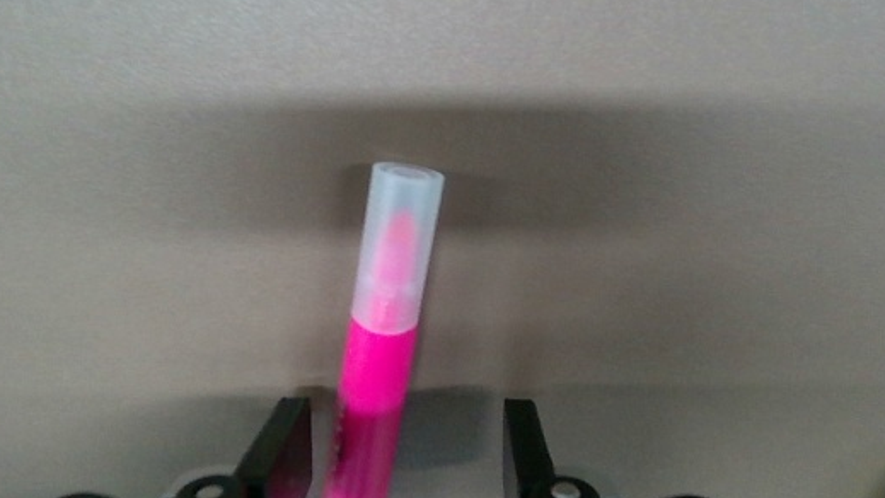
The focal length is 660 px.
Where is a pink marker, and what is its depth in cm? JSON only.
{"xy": [404, 195], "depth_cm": 14.0}
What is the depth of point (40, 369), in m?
0.154
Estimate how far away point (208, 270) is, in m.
0.151
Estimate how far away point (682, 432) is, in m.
0.167
